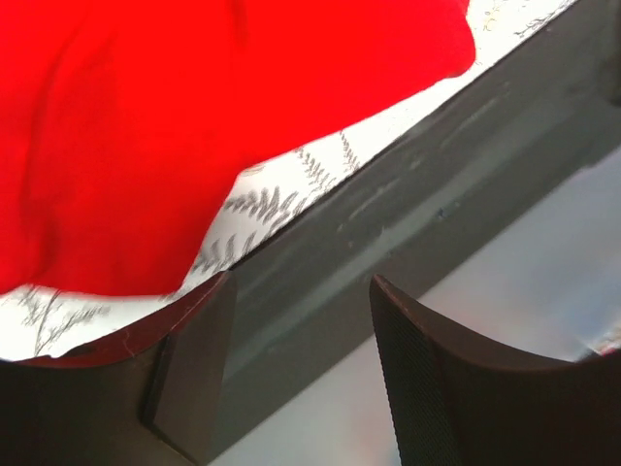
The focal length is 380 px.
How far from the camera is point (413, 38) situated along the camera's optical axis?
5.75 inches

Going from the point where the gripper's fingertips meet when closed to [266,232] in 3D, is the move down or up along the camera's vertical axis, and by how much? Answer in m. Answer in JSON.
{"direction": "up", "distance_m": 0.020}

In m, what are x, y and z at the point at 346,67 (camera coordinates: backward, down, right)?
(-0.144, -0.064, 0.017)

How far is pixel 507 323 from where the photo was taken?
13.65 inches

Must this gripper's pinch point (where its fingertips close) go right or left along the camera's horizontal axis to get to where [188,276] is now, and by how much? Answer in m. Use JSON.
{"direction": "left", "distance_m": 0.051}

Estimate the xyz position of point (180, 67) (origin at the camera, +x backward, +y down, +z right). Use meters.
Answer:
(-0.121, -0.054, -0.039)

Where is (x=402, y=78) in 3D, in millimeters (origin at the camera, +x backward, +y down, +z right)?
(-150, -63, 39)

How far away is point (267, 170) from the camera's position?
0.533 feet

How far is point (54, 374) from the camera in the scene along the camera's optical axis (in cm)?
4.3

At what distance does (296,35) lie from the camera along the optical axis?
0.132m

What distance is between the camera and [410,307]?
10.6 centimetres

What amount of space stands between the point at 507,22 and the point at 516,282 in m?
0.212

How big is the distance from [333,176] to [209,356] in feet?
0.332

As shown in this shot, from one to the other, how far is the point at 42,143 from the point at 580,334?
21.76 inches

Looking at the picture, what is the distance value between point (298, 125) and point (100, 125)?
0.069m

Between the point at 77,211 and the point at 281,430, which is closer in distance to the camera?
the point at 77,211

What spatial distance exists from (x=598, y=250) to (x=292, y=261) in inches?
12.61

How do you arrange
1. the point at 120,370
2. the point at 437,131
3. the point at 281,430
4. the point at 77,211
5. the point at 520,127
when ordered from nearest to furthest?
the point at 120,370, the point at 77,211, the point at 437,131, the point at 520,127, the point at 281,430

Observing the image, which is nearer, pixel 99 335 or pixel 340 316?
pixel 99 335

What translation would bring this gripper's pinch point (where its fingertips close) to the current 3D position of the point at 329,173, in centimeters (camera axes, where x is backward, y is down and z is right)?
(-2.7, -4.7, 1.4)

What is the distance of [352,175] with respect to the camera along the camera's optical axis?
18.3 cm

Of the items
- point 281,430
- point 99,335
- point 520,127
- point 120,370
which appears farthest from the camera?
point 281,430

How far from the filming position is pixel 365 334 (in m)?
0.258

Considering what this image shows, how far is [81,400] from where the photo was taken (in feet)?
0.163

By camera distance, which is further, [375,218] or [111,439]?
[375,218]

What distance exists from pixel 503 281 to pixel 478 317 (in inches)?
1.51

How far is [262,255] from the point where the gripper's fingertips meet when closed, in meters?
0.041
